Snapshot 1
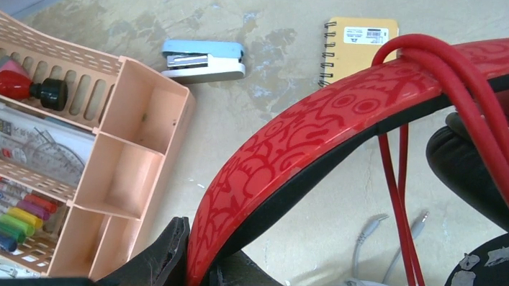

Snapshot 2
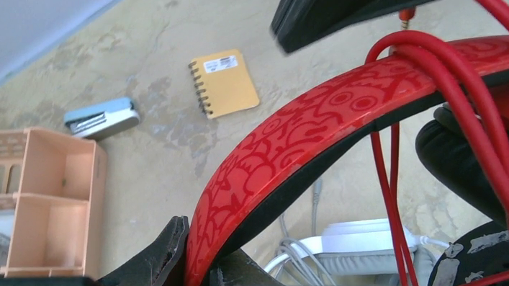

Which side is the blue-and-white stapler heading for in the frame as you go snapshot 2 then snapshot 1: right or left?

right

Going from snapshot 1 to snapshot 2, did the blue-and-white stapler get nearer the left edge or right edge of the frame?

left edge

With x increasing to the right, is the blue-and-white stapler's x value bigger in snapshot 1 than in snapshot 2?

yes

